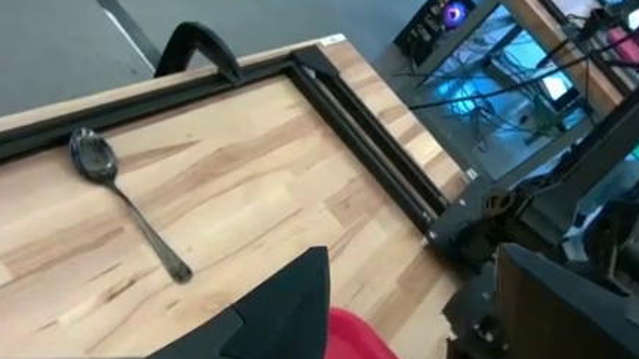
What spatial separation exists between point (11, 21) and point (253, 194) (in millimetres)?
1413

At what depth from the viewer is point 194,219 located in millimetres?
498

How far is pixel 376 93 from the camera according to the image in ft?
2.598

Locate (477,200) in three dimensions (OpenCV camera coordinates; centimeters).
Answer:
(24.8, 3.3, 73.1)

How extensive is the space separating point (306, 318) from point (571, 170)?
1.764ft

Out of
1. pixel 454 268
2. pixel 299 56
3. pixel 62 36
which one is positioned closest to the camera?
pixel 454 268

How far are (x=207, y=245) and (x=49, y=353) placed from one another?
15.9 cm

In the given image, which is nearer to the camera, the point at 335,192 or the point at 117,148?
the point at 117,148

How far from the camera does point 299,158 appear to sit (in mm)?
620

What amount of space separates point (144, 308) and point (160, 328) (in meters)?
0.023

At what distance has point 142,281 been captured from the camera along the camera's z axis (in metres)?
0.439

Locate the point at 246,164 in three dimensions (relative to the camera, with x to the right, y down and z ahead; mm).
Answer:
(-84, -17, 573)

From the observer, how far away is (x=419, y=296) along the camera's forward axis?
0.593 meters

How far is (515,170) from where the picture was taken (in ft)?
6.568

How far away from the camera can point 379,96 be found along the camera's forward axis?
79.2 centimetres

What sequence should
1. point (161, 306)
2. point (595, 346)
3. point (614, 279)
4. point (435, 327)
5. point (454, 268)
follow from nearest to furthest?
point (595, 346), point (614, 279), point (161, 306), point (435, 327), point (454, 268)

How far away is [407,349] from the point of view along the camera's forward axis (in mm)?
538

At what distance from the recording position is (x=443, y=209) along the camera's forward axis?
68.6 cm

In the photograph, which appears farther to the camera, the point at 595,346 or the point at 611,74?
the point at 611,74

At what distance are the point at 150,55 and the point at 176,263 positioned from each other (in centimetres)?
148.3

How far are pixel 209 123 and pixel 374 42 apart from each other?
7.354ft

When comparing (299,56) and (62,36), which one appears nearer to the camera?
(299,56)

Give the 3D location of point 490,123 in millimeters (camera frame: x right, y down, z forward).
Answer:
(964, -317, 2620)
